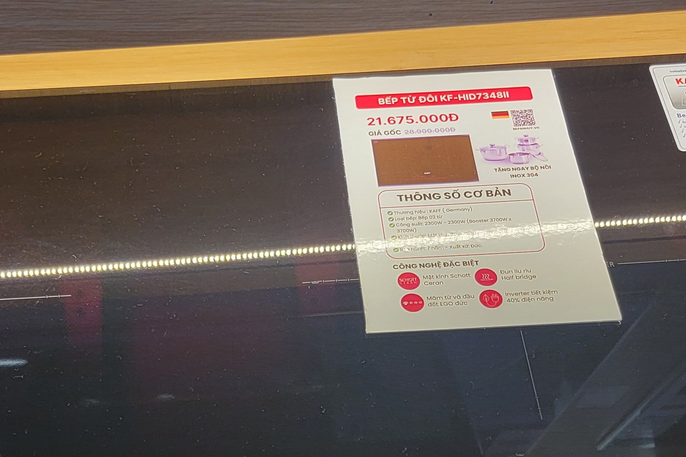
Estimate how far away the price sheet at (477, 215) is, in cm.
67.8
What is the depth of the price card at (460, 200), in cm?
67.8
